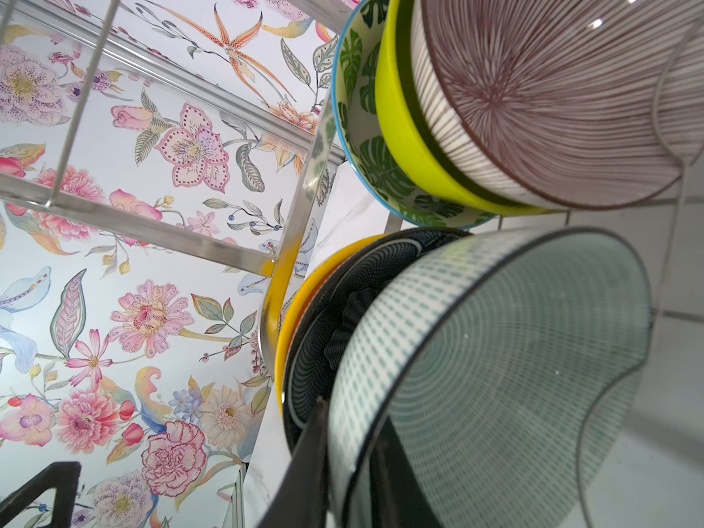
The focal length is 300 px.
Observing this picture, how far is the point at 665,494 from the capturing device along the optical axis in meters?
0.12

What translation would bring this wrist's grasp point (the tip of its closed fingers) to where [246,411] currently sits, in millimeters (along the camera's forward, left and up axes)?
(629, 254, -287)

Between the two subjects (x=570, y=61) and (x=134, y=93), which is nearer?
(x=570, y=61)

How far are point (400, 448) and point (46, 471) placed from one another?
232 mm

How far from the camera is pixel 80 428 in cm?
59.9

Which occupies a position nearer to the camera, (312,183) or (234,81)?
(312,183)

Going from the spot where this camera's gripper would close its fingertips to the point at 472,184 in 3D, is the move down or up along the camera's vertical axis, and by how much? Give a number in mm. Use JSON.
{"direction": "up", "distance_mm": 75}

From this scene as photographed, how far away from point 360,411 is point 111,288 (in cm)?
72.5

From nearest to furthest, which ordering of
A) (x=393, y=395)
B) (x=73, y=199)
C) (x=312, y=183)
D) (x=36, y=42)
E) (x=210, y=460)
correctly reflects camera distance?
(x=393, y=395) → (x=73, y=199) → (x=312, y=183) → (x=36, y=42) → (x=210, y=460)

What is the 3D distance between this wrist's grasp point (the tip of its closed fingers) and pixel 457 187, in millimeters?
87

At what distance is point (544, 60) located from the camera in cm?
13.0

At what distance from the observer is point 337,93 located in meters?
0.13

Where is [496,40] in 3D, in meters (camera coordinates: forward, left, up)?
(0.130, -0.065, 0.094)

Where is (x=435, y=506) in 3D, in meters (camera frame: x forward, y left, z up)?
(0.112, -0.030, -0.083)

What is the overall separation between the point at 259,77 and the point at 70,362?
0.64 metres

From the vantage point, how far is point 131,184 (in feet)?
1.94

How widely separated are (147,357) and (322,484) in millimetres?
728

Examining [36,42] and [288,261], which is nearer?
[288,261]

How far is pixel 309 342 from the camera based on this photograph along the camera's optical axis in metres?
0.11

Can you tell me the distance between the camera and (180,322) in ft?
2.14

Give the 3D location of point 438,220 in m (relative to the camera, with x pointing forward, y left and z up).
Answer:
(0.151, -0.044, 0.021)

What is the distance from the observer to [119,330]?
61.0 centimetres

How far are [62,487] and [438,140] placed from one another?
0.913ft

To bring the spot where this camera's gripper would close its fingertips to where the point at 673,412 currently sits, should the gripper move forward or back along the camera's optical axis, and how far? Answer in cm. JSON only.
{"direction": "forward", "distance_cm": 3.1}

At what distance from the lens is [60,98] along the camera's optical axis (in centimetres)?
53.3

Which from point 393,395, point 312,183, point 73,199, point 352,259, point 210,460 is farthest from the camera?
point 210,460

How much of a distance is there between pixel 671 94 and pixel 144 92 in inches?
30.31
